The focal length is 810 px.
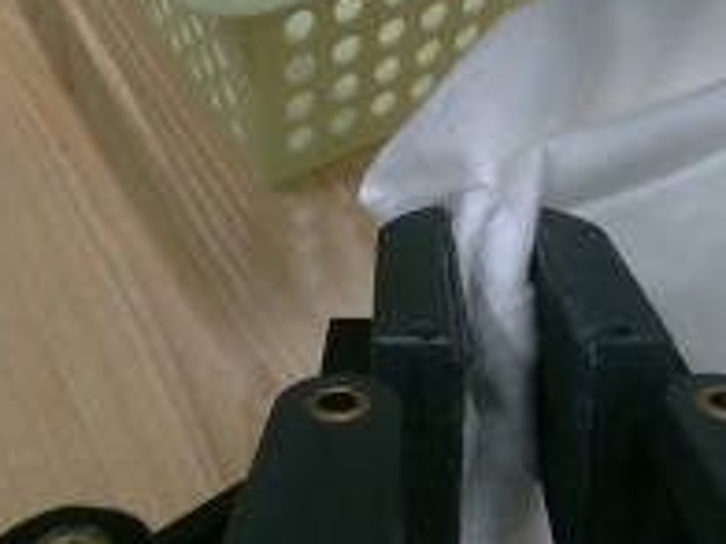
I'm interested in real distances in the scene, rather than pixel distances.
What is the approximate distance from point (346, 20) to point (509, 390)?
14.7 cm

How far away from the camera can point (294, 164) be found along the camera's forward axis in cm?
25.6

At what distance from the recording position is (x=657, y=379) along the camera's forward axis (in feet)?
0.242

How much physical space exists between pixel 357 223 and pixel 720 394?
19.3 cm

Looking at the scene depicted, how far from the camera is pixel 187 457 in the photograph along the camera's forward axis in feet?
0.715

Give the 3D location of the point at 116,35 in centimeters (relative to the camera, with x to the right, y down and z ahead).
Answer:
(-9.1, -8.8, 29.9)

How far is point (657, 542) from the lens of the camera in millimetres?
72

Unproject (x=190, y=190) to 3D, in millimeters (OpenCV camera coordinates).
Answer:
(-55, -27, 263)

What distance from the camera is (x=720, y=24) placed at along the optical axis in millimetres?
125

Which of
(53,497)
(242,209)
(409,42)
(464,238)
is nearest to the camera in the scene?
(464,238)

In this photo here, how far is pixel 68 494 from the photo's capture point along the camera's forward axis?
21.3cm

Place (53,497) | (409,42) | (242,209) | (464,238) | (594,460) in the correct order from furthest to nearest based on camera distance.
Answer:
(242,209)
(409,42)
(53,497)
(464,238)
(594,460)

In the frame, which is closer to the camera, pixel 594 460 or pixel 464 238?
pixel 594 460

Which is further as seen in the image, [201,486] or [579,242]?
[201,486]

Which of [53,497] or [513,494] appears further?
[53,497]

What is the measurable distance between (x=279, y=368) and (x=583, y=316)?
0.531 ft

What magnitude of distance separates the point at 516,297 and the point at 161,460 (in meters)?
0.151

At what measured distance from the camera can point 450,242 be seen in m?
0.097

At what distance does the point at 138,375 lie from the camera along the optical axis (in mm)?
230

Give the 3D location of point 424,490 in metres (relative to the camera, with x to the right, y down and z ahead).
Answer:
(0.006, 0.021, 0.080)

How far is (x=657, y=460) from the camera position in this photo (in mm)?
70

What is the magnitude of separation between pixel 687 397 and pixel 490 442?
0.090ft
